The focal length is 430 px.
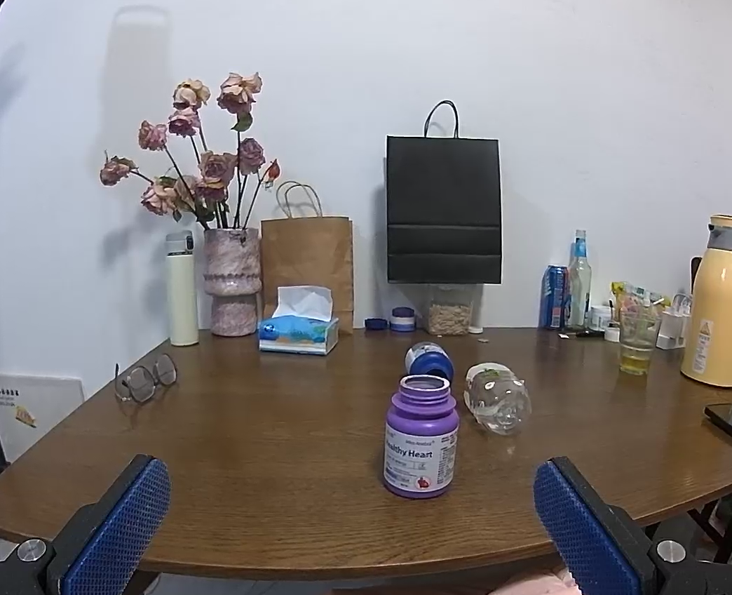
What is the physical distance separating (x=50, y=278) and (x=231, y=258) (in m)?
0.579

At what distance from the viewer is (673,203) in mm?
1091

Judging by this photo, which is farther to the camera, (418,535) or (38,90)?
(38,90)

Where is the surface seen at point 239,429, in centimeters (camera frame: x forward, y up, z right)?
(46.8, -15.1, -14.6)

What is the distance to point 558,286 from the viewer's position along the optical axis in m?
1.036

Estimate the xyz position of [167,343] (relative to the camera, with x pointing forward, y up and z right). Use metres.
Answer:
(0.852, -0.093, -0.424)

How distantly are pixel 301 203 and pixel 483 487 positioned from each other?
79.3 cm

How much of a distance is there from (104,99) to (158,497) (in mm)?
1185

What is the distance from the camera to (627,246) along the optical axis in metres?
1.093

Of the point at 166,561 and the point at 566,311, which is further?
the point at 566,311

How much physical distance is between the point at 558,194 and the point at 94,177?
1216 mm

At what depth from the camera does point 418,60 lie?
0.972 metres

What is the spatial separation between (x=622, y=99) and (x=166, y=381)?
136.9 centimetres

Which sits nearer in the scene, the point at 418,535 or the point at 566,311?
the point at 418,535

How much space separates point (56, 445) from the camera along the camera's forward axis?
1.248ft

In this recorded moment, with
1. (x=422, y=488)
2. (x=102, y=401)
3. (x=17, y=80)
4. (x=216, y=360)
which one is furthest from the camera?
(x=17, y=80)

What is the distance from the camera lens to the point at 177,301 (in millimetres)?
822

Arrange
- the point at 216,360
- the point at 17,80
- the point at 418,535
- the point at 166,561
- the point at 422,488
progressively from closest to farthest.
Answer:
the point at 166,561 < the point at 418,535 < the point at 422,488 < the point at 216,360 < the point at 17,80

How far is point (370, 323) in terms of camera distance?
1027 millimetres

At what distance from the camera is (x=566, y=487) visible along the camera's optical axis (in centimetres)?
8.7

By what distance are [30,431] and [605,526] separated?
1.486 m

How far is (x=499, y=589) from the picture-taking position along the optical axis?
0.318 m

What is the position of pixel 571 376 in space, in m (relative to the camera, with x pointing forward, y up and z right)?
(0.685, -0.131, 0.358)
